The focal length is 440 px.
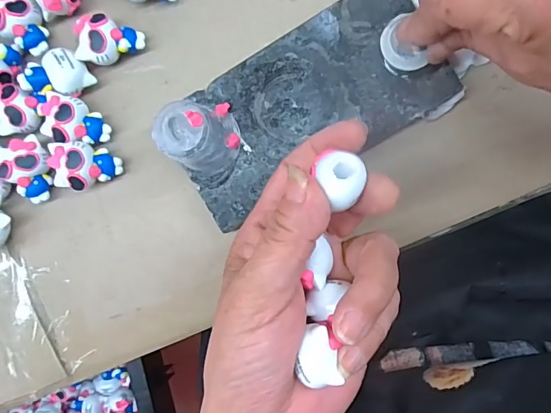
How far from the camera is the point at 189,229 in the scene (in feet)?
0.834

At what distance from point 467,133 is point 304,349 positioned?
0.151 meters

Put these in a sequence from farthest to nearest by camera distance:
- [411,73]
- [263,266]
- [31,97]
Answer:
[31,97] > [411,73] > [263,266]

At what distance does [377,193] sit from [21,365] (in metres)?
0.235

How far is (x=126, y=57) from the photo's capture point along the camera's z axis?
258 millimetres

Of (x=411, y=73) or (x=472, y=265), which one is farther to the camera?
(x=472, y=265)

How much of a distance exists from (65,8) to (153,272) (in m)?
0.155

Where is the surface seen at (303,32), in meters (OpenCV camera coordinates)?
(0.015, -0.092, 0.229)

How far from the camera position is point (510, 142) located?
239 mm

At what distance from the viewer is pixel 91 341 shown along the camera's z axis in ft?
0.876

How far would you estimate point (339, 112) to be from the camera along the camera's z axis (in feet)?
0.747

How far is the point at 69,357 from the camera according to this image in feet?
0.880

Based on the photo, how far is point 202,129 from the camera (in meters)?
0.201

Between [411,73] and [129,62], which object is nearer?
[411,73]

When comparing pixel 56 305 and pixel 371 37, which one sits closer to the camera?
pixel 371 37

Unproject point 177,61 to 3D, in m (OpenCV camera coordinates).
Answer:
(-0.056, -0.084, 0.257)

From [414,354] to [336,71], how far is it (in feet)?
0.537

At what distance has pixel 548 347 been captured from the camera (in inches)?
8.76

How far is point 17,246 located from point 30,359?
0.067 meters

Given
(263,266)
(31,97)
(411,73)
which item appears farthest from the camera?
(31,97)

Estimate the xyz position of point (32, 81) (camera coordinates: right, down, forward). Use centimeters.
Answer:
(-12.8, -6.7, 24.3)

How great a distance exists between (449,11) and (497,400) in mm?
160

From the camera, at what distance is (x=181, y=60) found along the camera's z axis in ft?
0.843
